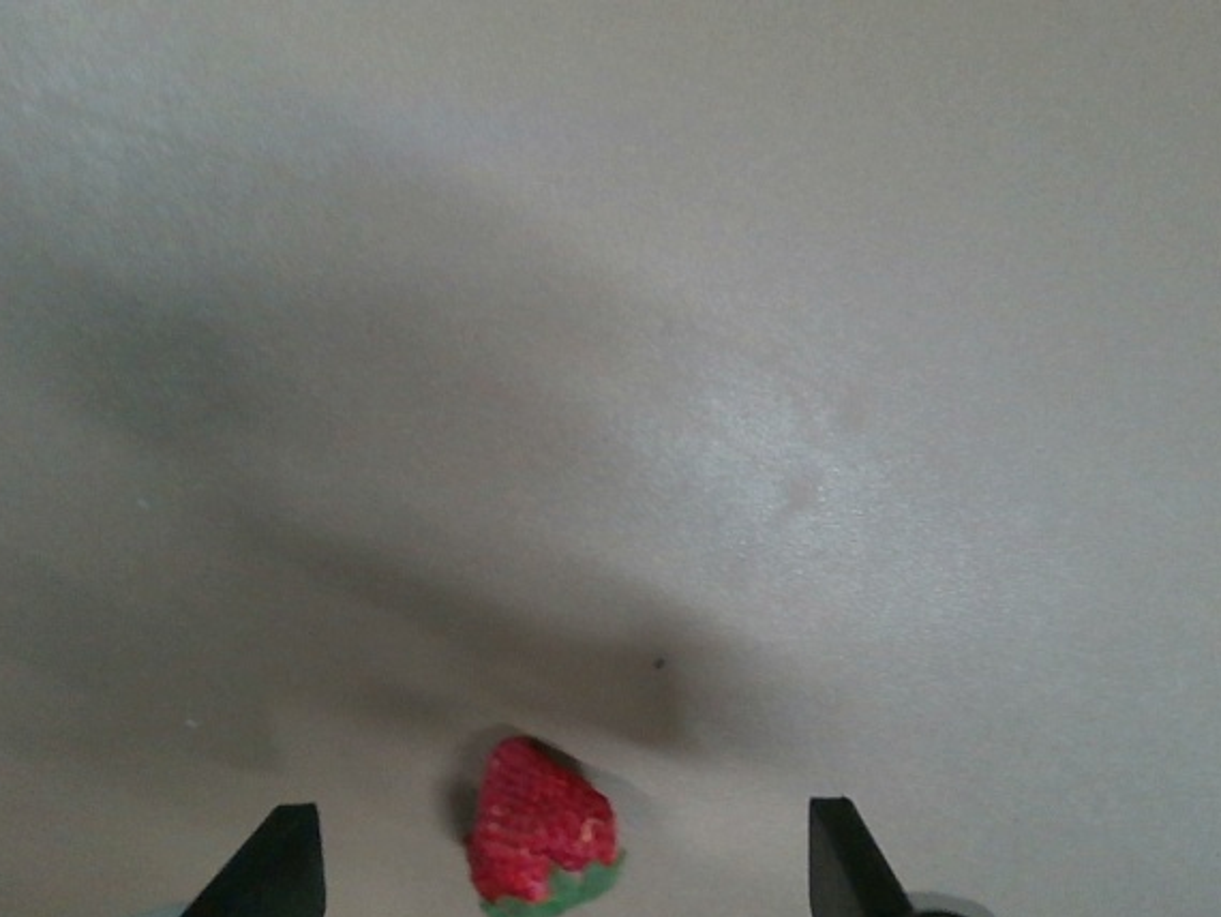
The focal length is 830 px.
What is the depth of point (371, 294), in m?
0.17
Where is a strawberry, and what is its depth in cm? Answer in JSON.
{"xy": [543, 840], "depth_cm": 16.1}
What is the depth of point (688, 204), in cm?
17.1
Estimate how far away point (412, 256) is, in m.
0.17
